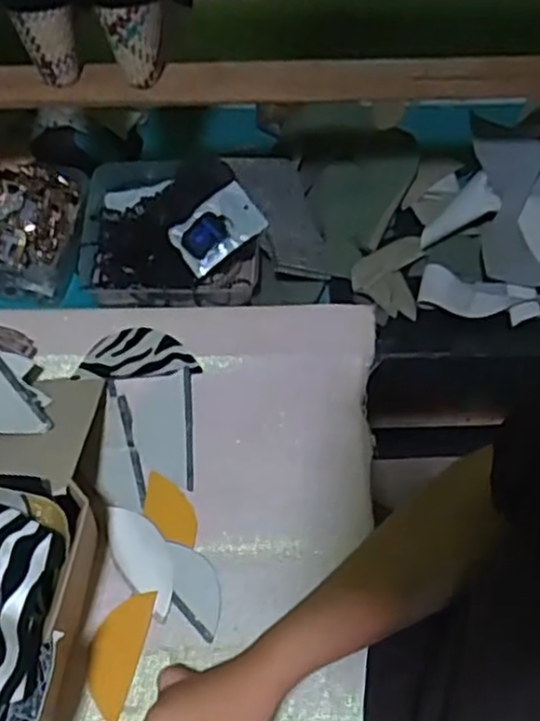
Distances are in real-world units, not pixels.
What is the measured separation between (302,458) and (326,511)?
53 millimetres

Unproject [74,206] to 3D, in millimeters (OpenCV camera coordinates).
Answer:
(-223, -169, 868)

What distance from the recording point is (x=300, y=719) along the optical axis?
0.50m

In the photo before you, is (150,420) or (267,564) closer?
(267,564)

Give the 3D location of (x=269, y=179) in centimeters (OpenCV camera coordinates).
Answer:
(-0.1, -20.5, 90.1)

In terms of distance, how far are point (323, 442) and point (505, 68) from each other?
1.206 feet

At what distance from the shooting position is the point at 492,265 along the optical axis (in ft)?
2.79

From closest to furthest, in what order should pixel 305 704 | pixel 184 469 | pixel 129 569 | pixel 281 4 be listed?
1. pixel 305 704
2. pixel 129 569
3. pixel 184 469
4. pixel 281 4

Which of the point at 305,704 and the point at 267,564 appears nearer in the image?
the point at 305,704

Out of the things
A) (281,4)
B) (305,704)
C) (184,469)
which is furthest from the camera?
(281,4)

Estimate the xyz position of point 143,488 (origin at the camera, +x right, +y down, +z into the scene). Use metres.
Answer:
(-0.109, 0.111, 0.607)

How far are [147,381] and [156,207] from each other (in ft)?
0.95

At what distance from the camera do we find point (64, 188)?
867mm

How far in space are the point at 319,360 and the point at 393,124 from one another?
40.8 cm

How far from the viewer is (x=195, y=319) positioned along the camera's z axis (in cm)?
69.1

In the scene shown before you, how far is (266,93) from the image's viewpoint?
0.71 meters

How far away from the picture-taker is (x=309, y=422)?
2.103ft

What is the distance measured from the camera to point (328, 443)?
24.72 inches

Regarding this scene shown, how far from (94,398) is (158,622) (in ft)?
0.70

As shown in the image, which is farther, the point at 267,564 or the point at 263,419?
the point at 263,419

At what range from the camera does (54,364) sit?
2.185 feet

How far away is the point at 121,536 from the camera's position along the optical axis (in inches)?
22.30

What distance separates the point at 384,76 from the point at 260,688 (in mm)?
542
